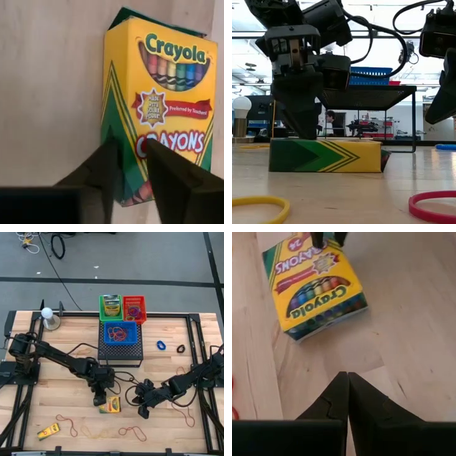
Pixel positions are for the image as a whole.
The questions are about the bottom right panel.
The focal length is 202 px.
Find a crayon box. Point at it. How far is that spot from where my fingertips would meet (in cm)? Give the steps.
Where the fingertips would meet: at (350, 379), depth ≈ 10.9 cm
Crayon box: at (317, 285), depth ≈ 16.6 cm
Ahead = object depth − fingertip depth = 16.6 − 10.9 = 5.7 cm
Right of the fingertips ≈ -2.2 cm
Down from the fingertips ≈ -6.8 cm
Straight-line distance = √(ahead² + right² + down²) = √(5.7² + (-2.2)² + (-6.8)²) = 9.1 cm
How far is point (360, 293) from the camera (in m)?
0.153
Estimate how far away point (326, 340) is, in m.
0.176
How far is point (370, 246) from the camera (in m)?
0.193
